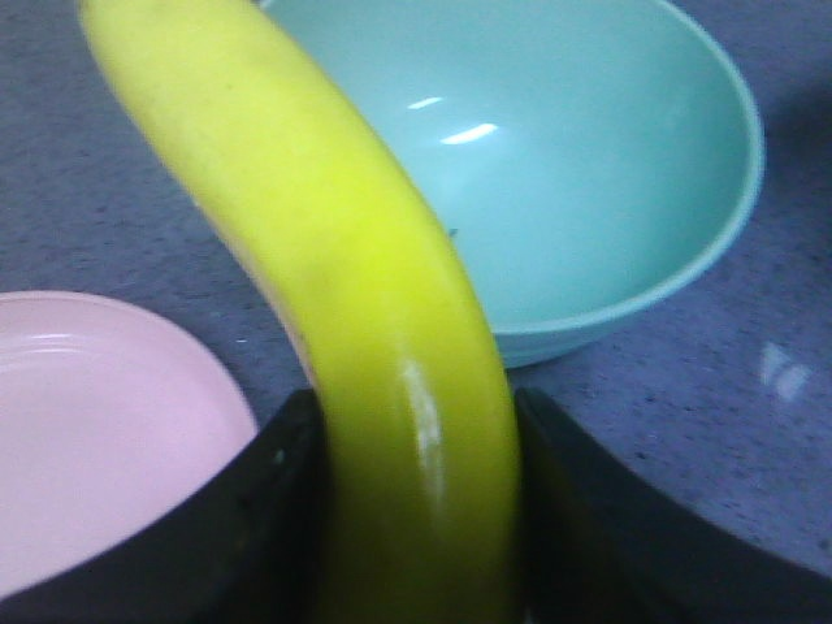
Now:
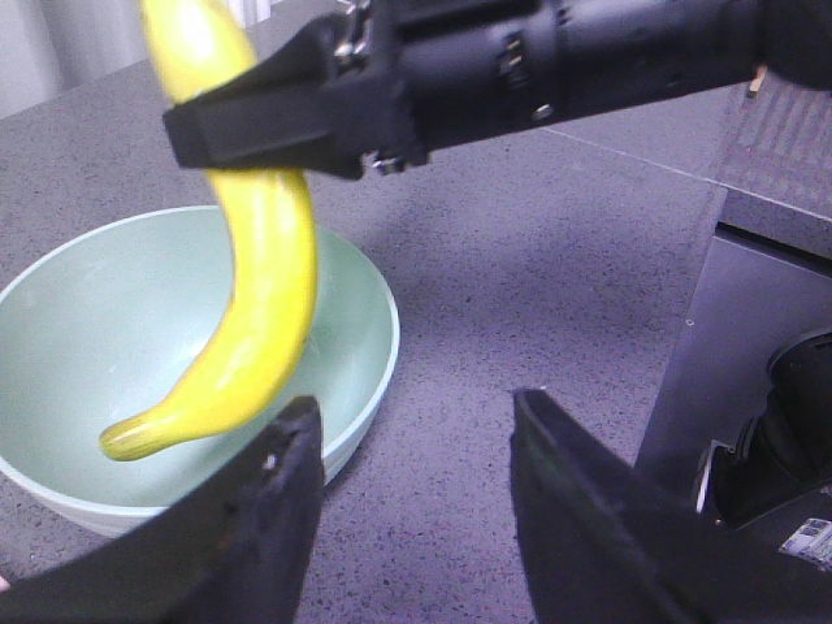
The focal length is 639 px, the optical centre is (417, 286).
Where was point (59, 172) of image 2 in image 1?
out of view
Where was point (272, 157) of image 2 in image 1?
moved
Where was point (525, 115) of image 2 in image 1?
moved
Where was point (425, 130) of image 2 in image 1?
moved
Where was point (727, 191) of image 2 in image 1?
out of view
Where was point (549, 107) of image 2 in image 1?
moved
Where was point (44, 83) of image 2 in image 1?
out of view
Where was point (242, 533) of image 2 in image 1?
on the gripper
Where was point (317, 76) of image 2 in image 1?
moved
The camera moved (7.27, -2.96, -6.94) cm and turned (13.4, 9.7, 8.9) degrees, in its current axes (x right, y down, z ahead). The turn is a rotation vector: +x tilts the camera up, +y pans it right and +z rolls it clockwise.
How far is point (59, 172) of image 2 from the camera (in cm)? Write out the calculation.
In image 1: out of view, so can't triangulate
Estimated depth ≈ 54.3 cm
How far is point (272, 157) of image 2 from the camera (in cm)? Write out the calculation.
In image 1: it moved, so can't triangulate
Estimated depth ≈ 22.9 cm
